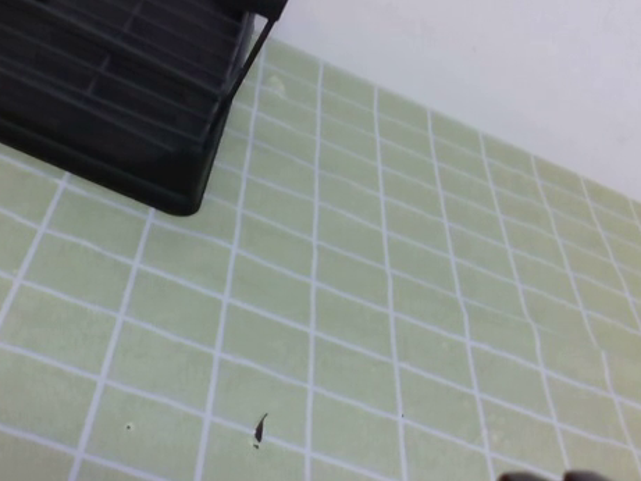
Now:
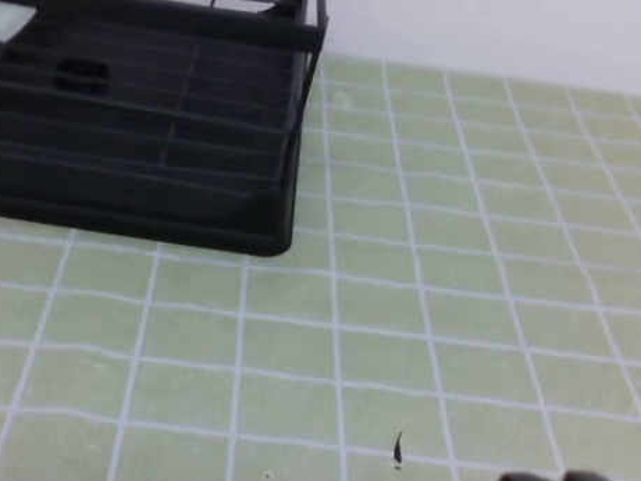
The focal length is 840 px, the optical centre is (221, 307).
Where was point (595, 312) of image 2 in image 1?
[464, 343]
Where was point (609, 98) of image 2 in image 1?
[516, 154]
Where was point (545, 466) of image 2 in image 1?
[394, 474]
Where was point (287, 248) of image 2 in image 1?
[194, 212]
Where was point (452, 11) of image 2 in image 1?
[397, 31]
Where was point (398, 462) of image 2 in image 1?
[257, 441]
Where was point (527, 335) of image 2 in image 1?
[400, 350]
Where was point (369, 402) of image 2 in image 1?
[242, 378]
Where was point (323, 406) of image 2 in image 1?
[197, 372]
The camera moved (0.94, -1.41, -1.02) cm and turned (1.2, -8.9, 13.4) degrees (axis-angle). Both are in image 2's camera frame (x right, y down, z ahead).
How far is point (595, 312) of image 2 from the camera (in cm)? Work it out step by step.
In image 1: (464, 343)
Lens distortion: small
With the camera's turn undone = (464, 343) rotated by (-1.2, 8.9, -13.4) degrees = (616, 287)
Disparity in y = 287 - 312 = -25 px
Pixels from centre = 287 - 307 = -20 px
Depth = (focal length × move down - pixels from centre × move ahead) / disparity = (840 × (-1.41) - (-20) × (-1.02)) / (-25) = (-1184.4 - 20.4) / (-25) = -1204.8 / (-25) = 48.2 cm
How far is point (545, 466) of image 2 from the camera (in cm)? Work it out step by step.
In image 1: (394, 474)
Lens distortion: small
With the camera's turn undone = (394, 474) rotated by (-1.2, 8.9, -13.4) degrees = (574, 438)
Disparity in x = 574 - 545 = 29 px
Pixels from centre = 574 - 221 = 353 px
Depth = (focal length × move right - pixels from centre × move ahead) / disparity = (840 × 0.94 - 353 × (-1.02)) / 29 = (789.6 - (-360.06)) / 29 = 1149.66 / 29 = 39.6 cm
